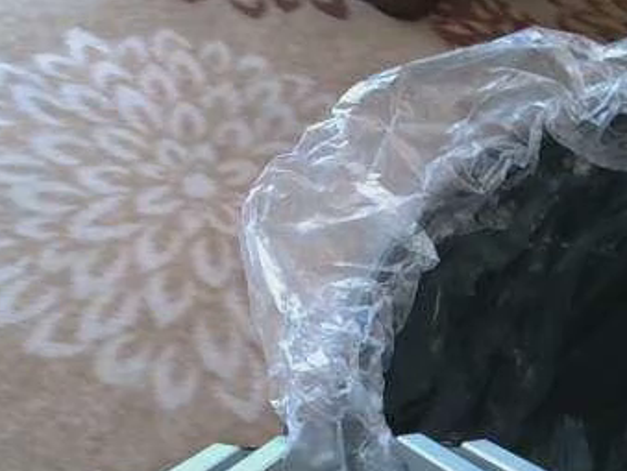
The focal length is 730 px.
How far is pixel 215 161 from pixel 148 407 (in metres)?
0.273

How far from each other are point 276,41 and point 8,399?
21.13 inches

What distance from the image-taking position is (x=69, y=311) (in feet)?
1.848

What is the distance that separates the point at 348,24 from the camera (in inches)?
37.39

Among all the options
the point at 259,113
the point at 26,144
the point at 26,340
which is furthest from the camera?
the point at 259,113

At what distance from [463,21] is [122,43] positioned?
509mm

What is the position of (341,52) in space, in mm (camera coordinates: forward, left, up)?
(906, -34, 225)

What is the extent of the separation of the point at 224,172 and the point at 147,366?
230mm

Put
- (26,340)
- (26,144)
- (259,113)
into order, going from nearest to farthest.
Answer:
(26,340), (26,144), (259,113)

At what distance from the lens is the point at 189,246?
0.642m

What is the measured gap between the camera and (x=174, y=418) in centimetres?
53.6

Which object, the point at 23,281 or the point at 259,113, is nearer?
the point at 23,281

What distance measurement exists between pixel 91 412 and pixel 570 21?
3.212 ft

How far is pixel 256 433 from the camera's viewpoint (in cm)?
55.0

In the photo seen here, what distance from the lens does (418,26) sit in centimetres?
100.4

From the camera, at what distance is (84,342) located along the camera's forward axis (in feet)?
1.806

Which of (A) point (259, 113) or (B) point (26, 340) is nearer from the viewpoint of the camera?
(B) point (26, 340)

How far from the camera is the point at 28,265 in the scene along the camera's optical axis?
576 mm

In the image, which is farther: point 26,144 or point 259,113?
point 259,113

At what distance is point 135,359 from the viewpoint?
1.826 ft

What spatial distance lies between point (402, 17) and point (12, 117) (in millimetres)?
548

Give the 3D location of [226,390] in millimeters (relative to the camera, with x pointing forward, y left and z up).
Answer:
(566, 68, -122)

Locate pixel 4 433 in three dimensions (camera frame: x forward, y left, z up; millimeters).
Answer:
(488, 212, -136)
